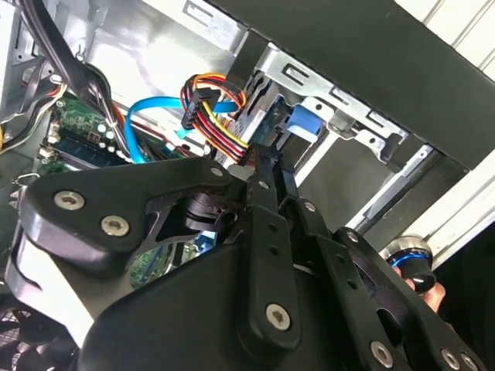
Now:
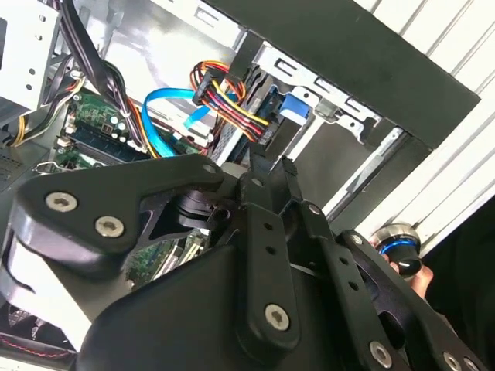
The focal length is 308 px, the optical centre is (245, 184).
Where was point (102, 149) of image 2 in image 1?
[88, 160]
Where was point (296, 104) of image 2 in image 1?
[306, 118]
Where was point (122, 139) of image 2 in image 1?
[111, 149]
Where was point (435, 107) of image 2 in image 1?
[475, 121]
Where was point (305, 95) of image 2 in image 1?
[318, 107]
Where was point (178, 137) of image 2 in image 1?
[171, 148]
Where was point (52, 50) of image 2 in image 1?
[13, 52]
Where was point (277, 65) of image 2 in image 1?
[285, 71]
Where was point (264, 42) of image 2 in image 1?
[269, 44]
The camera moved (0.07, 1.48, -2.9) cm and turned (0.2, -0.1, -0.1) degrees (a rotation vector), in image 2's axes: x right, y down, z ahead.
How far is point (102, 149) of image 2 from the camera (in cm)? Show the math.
In image 1: (88, 160)
Lens distortion: small
With the camera's turn undone = (88, 160) rotated by (-0.2, 0.1, 0.1) degrees = (89, 161)
Disparity in x = 89 - 102 = -13 px
Pixels from centre = 89 - 245 = -156 px
Depth = (focal length * move right - pixels from centre * move ahead) / disparity = (308 * 0.07 - (-156) * (-2.9)) / (-13) = (21.56 - 452.4) / (-13) = -430.84 / (-13) = 33.1 cm
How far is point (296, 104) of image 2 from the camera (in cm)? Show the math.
In image 1: (306, 118)
Lens distortion: small
With the camera's turn undone = (306, 118) rotated by (-0.2, 0.1, 0.1) degrees = (307, 119)
Disparity in y = 119 - 104 = 15 px
Pixels from centre = 119 - 184 = -65 px
Depth = (focal length * move down - pixels from centre * move ahead) / disparity = (308 * 1.48 - (-65) * (-2.9)) / 15 = (455.84 - 188.5) / 15 = 267.34 / 15 = 17.8 cm
